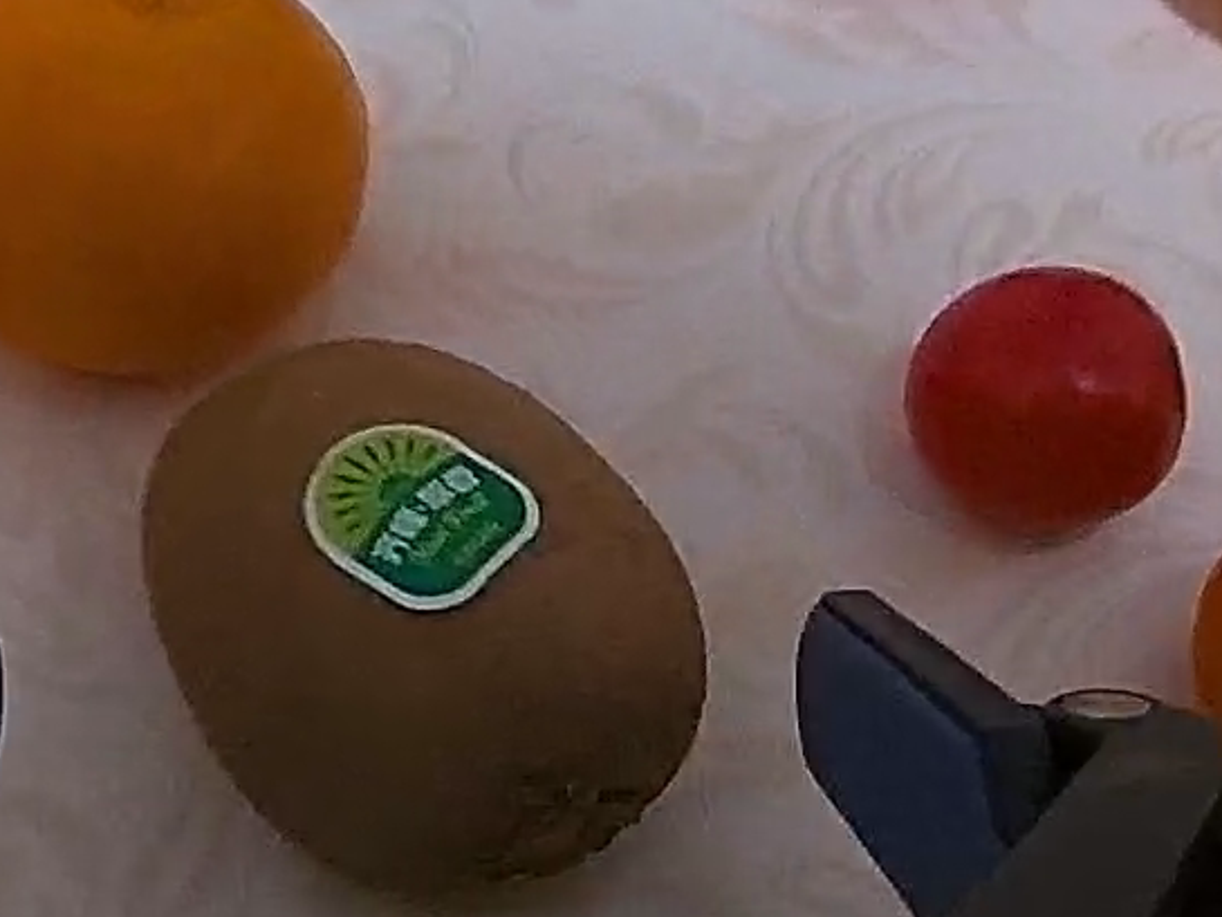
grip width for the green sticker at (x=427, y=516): 20mm
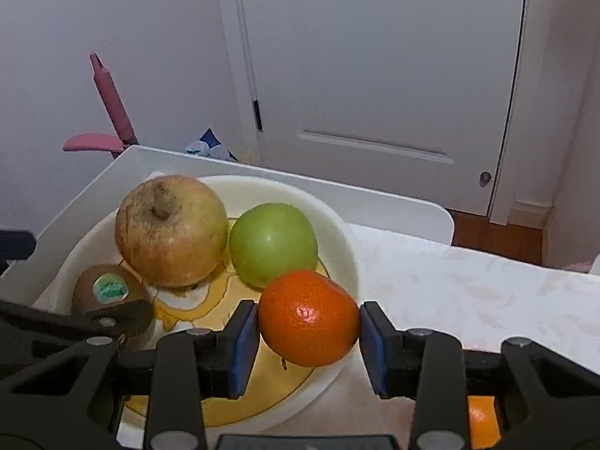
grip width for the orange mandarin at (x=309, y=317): 32mm
